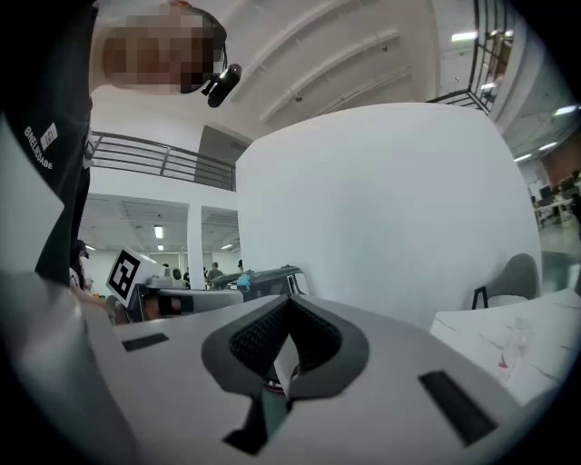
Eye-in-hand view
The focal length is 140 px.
[request] camera to the spot at (389, 221) distance pls
[reply] About 108cm.
[request] What distance is the spot at (320, 268) from the camera at?
[reply] About 149cm.
[request] Is the spot at (175, 146) farther from the camera than the spot at (219, 222), or is it the other way around?
[reply] The spot at (219, 222).
